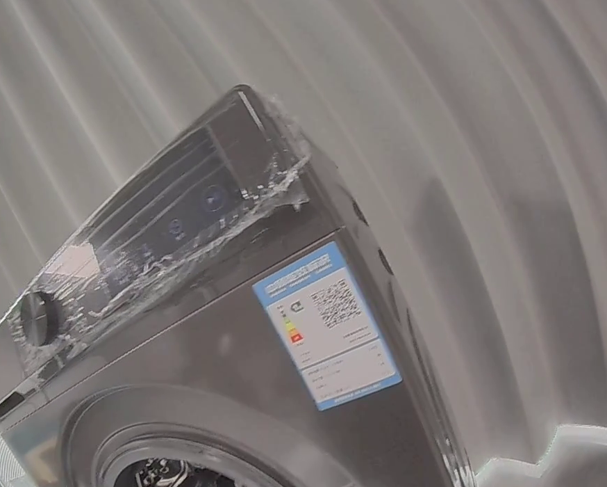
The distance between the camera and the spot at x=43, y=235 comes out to 92.9 cm.
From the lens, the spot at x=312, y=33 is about 79.6 cm away.
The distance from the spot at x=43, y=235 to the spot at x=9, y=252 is 19.1 cm.
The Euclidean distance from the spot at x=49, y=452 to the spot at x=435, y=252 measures 82.3 cm.
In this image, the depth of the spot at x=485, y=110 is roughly 76.3 cm.
